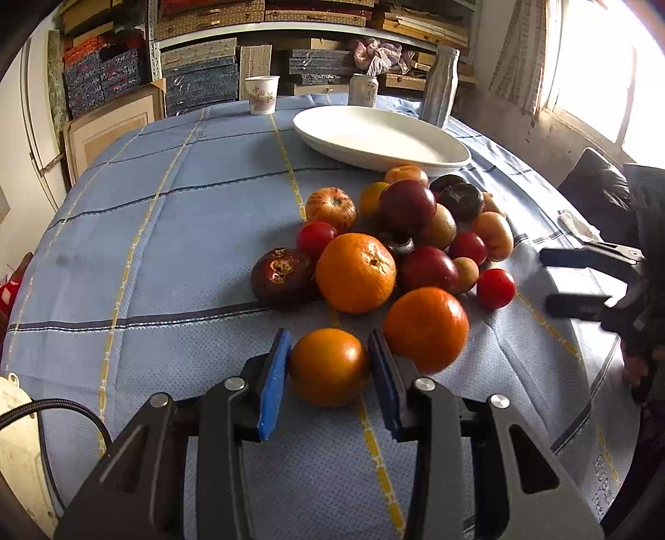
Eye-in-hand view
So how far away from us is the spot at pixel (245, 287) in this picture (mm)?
165

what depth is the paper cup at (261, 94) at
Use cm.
41.0

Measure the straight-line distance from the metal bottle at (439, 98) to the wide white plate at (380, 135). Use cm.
24.0

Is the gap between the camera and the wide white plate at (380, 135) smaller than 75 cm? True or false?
true

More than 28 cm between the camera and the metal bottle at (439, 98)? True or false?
true

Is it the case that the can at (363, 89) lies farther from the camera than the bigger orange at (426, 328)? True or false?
true

